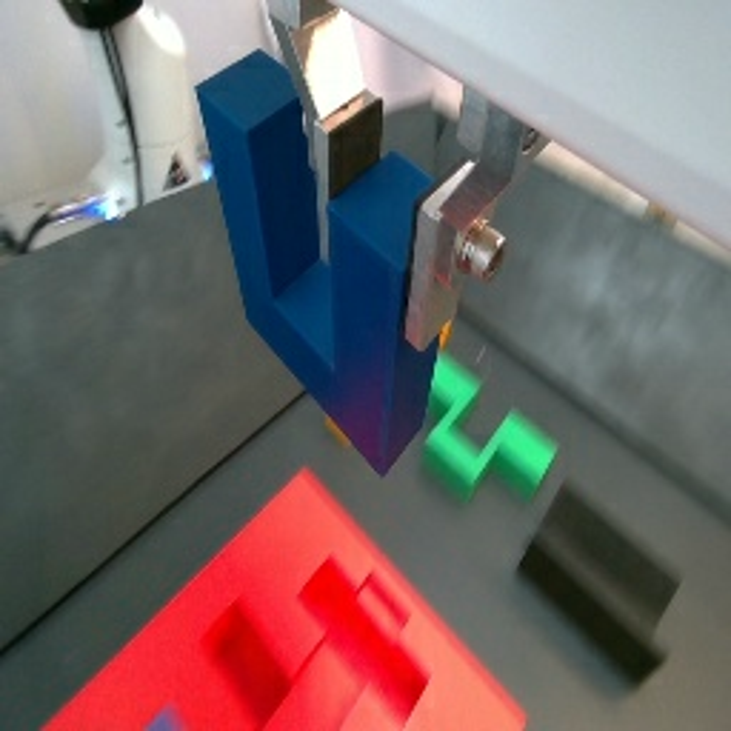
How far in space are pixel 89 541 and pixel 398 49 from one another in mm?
758

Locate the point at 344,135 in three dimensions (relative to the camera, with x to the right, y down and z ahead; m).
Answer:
(-0.004, -0.051, 0.130)

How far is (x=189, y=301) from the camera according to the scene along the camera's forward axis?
45.2 centimetres

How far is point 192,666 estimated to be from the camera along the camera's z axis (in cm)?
30.8

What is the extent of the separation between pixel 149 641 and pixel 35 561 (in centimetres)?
12.8

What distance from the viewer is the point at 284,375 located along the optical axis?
519 millimetres

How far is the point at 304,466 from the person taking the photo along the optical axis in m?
0.482

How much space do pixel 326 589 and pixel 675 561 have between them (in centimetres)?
37.4

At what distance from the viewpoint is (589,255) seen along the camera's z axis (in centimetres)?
60.5

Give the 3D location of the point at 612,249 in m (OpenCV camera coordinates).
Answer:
(0.342, -0.119, 0.594)

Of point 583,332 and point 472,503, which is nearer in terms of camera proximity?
point 472,503

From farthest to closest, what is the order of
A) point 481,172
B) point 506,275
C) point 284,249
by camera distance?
point 506,275
point 284,249
point 481,172

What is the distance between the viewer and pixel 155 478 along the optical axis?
0.422m

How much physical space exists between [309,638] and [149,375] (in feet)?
0.778

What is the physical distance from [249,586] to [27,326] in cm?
24.3

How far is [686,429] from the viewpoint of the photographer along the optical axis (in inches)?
20.97

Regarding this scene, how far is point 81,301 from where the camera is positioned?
391 millimetres

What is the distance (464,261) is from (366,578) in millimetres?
291

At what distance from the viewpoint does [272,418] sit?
514 millimetres

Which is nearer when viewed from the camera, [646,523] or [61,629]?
[61,629]

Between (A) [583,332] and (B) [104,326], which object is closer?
(B) [104,326]

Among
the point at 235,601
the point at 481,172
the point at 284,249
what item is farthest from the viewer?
the point at 235,601

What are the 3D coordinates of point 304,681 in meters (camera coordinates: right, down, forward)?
(-0.038, 0.169, 0.321)
